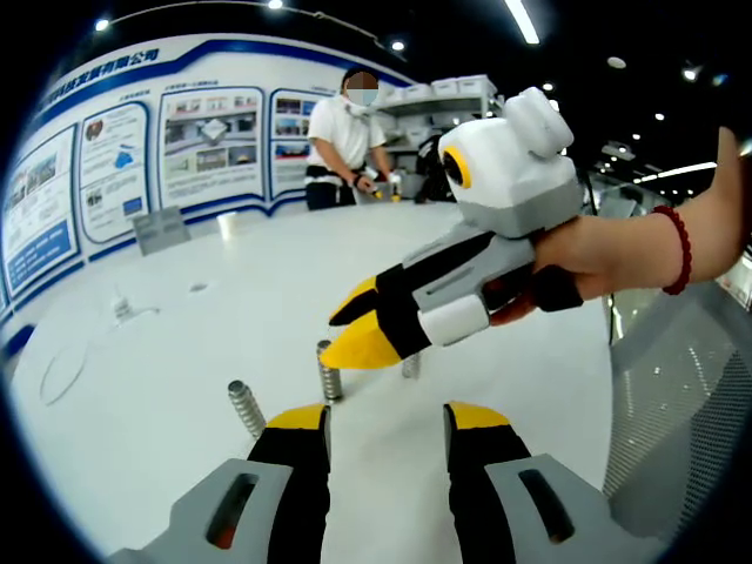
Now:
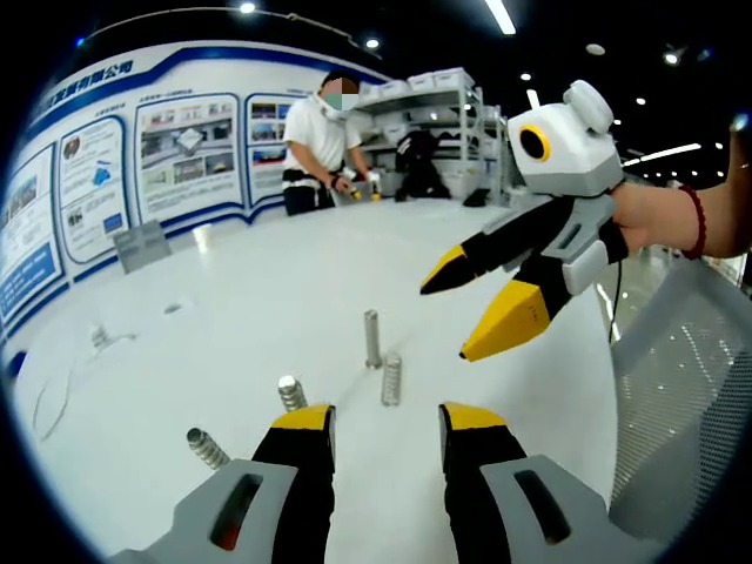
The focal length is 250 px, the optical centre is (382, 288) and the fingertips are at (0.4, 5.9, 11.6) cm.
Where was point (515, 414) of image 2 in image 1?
[517, 413]
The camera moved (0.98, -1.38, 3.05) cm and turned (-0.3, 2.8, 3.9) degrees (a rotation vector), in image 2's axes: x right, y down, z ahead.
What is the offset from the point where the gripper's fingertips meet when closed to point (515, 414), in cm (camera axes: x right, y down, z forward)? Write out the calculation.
Same point in image 1: (517, 413)
Lens distortion: too large to triangulate
Estimated depth ≈ 16.4 cm
Right of the camera ≈ 10.8 cm
Down from the camera ≈ 10.3 cm
Offset = (right, down, depth) − fingertips = (10.8, 10.3, 16.4) − (0.4, 5.9, 11.6) = (10.4, 4.4, 4.8) cm
Would closing now pinch that exact spot? no
